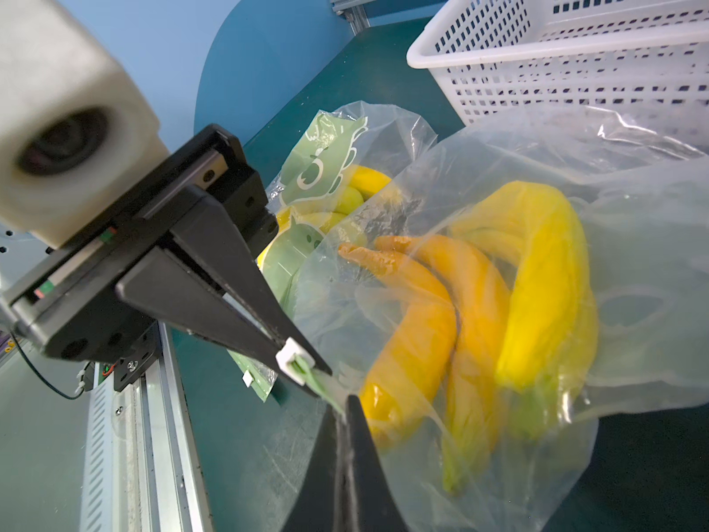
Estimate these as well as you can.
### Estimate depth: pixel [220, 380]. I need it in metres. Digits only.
0.323

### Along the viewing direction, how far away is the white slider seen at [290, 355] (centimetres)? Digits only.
11.1

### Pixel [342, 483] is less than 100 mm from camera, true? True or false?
True

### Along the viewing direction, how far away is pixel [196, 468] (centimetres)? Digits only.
27.7

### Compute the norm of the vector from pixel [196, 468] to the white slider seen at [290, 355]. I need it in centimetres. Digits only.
25.4

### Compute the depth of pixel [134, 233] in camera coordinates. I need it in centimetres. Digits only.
10.4

